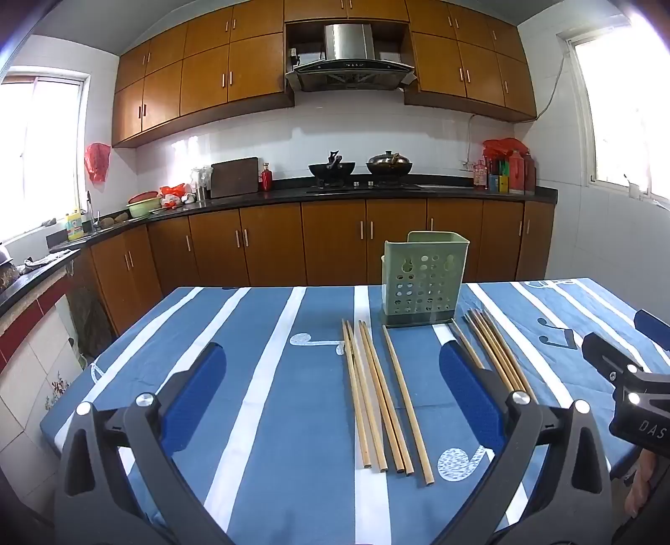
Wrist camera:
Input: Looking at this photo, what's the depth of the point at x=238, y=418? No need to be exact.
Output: 0.24 metres
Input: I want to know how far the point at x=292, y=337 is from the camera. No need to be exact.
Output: 0.40 metres
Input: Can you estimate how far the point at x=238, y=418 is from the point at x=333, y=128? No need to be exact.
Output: 2.03 metres
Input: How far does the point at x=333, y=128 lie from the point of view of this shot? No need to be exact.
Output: 1.80 metres
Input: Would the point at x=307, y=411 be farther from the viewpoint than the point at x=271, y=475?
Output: yes
